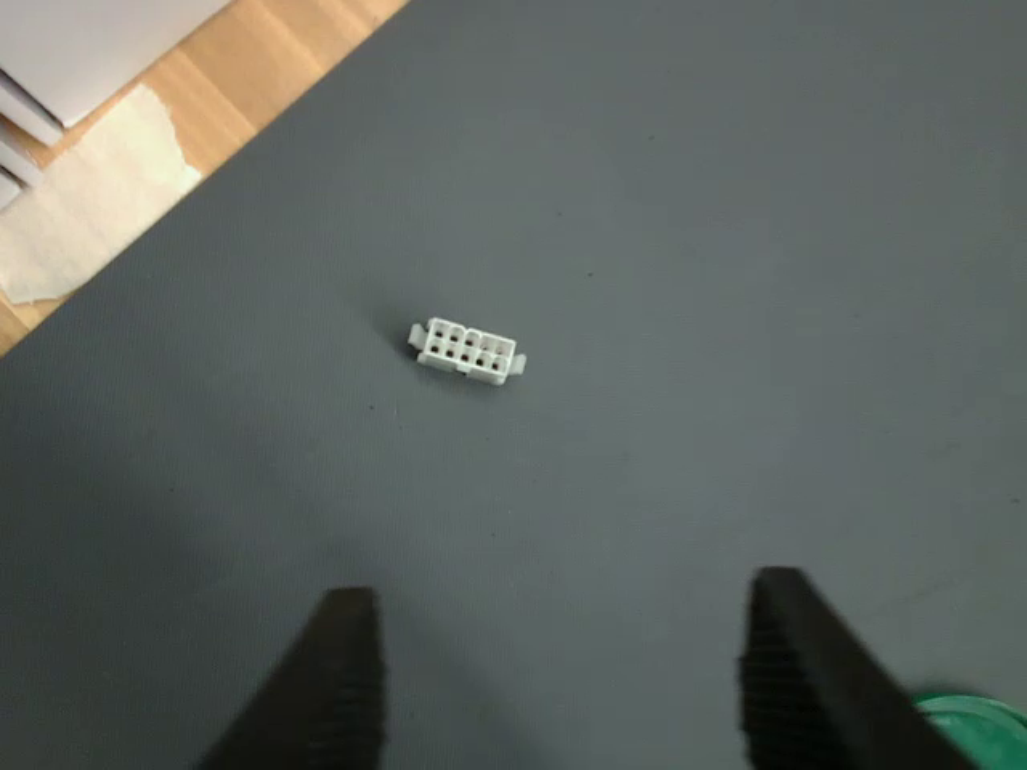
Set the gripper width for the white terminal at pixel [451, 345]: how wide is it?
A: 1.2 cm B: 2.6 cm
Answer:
A: 1.2 cm
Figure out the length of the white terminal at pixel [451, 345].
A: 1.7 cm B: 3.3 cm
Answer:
B: 3.3 cm
